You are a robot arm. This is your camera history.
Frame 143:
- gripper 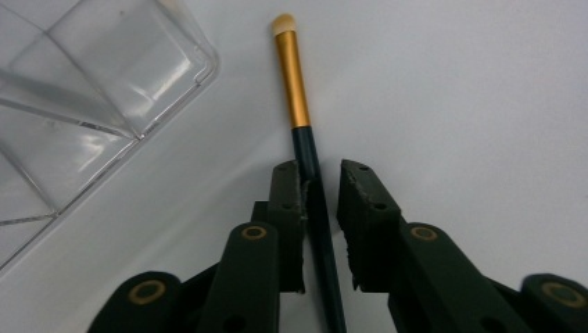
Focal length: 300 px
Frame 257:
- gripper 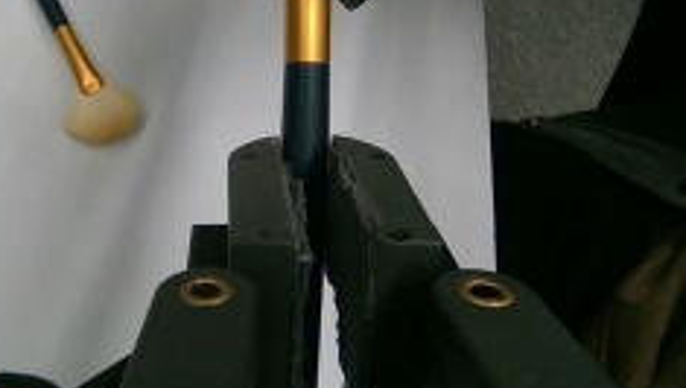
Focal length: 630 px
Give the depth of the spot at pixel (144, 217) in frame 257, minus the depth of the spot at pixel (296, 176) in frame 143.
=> 12.2 cm
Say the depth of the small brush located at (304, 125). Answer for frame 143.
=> around 10.6 cm
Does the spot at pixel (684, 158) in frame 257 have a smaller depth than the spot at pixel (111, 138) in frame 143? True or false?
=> false
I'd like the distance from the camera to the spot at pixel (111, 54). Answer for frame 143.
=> around 11.3 cm
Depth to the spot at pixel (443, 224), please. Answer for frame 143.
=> around 10.7 cm
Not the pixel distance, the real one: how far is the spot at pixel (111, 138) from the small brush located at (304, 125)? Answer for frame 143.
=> around 7.2 cm
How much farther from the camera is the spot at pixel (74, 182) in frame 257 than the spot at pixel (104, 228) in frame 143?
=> 9.6 cm
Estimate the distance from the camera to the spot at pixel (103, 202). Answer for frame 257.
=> around 20.4 cm
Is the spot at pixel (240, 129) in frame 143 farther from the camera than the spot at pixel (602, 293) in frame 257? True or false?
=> false
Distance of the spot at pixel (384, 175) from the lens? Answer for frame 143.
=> around 10.9 cm
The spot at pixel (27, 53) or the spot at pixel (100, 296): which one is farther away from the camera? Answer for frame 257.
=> the spot at pixel (27, 53)
